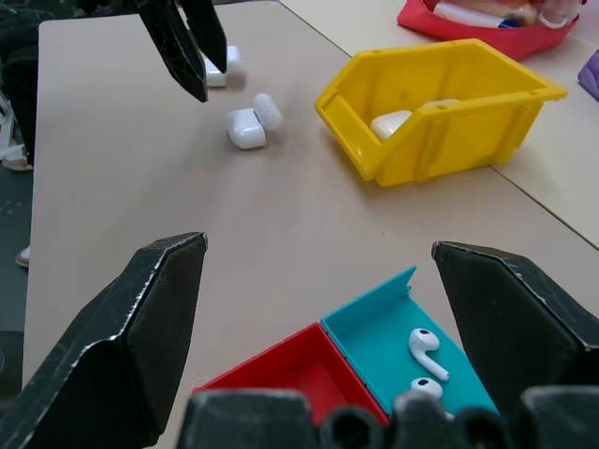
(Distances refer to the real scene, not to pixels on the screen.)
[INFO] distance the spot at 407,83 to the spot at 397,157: 5in
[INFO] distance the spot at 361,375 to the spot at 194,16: 11in
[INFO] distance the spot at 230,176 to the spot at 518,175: 10in
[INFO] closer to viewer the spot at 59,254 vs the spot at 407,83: the spot at 59,254
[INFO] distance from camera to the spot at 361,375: 7in
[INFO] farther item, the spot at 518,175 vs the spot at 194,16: the spot at 518,175
